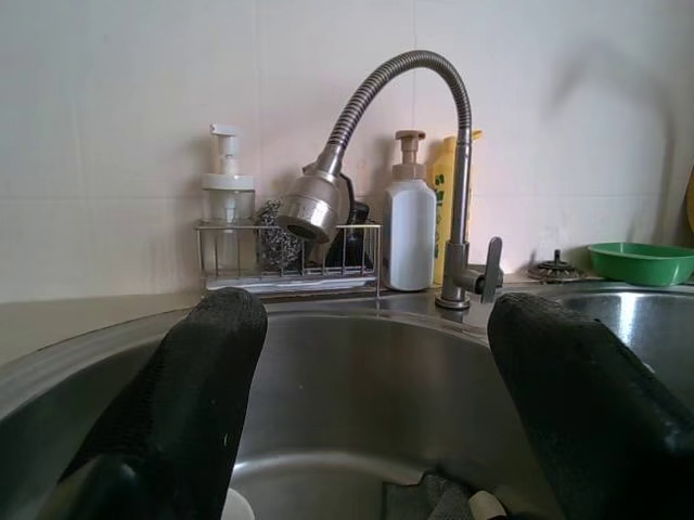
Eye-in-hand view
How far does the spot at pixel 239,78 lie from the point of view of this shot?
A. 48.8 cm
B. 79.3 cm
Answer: A
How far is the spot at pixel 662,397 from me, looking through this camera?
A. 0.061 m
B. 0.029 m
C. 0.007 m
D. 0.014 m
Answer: A
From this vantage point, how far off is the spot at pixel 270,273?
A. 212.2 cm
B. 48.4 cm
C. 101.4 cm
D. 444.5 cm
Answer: B
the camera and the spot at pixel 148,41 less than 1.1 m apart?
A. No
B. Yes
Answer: B
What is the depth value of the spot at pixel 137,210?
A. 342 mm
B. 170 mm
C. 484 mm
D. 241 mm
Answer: C
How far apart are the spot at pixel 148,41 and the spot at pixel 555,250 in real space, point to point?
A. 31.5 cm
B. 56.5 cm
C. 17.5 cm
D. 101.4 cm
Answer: B
